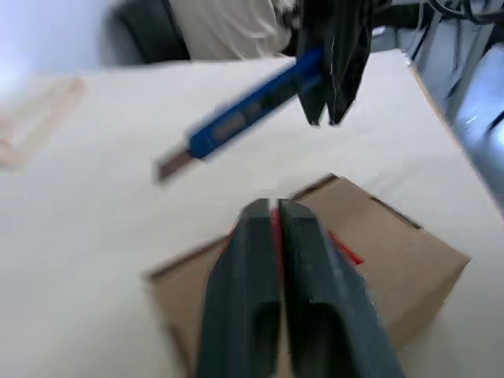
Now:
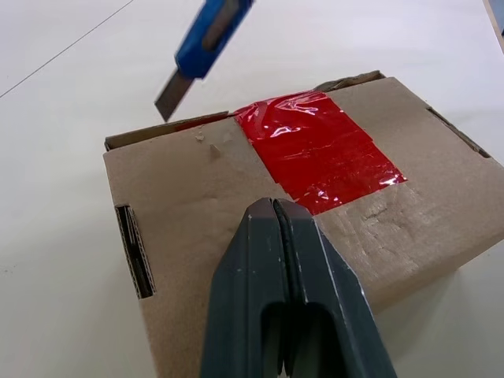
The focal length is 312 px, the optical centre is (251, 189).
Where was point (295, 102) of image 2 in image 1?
hidden
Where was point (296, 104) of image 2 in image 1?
hidden
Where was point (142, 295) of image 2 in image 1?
on the gripper
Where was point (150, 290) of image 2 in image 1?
on the gripper
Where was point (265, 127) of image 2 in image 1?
hidden
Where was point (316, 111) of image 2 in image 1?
hidden
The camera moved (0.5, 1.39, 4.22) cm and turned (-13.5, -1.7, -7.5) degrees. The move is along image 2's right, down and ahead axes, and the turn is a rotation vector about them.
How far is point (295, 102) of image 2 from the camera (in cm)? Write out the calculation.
Match in image 1: hidden, so can't triangulate
Depth by eye ≈ 14.5 cm
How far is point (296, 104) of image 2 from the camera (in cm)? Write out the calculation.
Match in image 1: hidden, so can't triangulate
Depth by eye ≈ 14.4 cm
